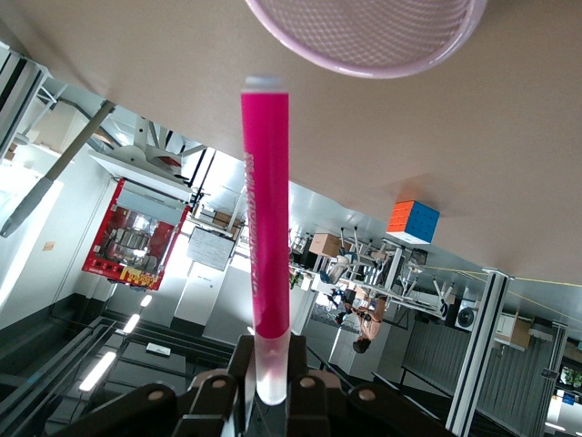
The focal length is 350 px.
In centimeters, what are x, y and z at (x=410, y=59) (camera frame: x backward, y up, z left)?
(-14.5, 6.7, -4.8)

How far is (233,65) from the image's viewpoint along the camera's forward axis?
1.254 ft

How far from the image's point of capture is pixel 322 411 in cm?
10.2

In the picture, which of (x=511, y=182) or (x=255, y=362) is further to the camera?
(x=511, y=182)

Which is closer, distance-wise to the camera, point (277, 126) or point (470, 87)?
point (277, 126)

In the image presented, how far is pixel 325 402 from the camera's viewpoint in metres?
0.107

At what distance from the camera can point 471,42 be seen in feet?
0.800

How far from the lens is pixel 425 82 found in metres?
0.301

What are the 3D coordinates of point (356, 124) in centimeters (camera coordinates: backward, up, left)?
(-41.9, 11.7, -7.4)

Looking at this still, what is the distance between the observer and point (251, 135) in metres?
0.104

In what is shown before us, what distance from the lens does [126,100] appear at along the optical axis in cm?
62.0

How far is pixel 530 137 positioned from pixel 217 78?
0.342m

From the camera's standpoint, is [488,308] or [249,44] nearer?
[249,44]

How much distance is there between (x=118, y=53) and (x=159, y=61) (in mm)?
65

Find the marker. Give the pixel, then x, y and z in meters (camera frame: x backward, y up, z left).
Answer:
[265, 236], at (-0.117, -0.005, 0.009)

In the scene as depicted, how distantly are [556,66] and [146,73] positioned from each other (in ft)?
1.509

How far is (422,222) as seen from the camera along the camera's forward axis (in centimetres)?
60.7

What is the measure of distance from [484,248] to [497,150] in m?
0.473
